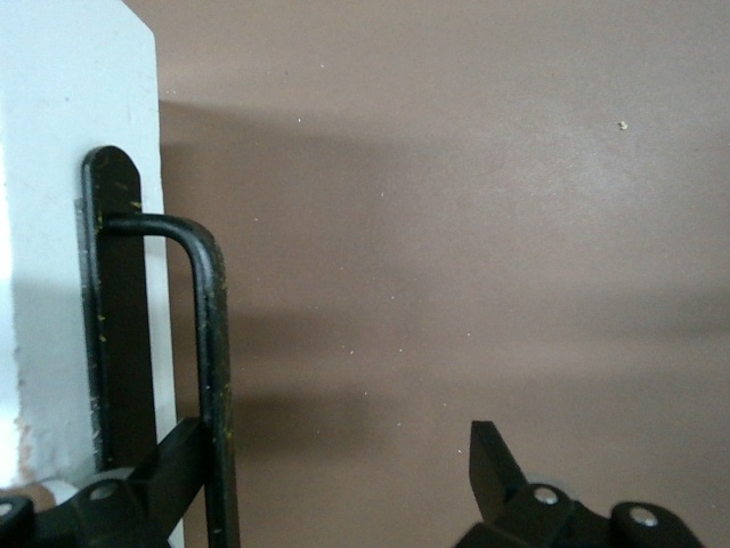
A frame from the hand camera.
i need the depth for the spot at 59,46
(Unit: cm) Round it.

14 cm

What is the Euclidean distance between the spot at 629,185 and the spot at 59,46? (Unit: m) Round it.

0.30 m

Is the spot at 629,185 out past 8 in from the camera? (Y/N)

Y

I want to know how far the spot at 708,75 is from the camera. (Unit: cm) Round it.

28 cm

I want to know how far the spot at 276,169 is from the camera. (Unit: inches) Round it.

11 in

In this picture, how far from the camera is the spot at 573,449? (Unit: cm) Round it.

30 cm

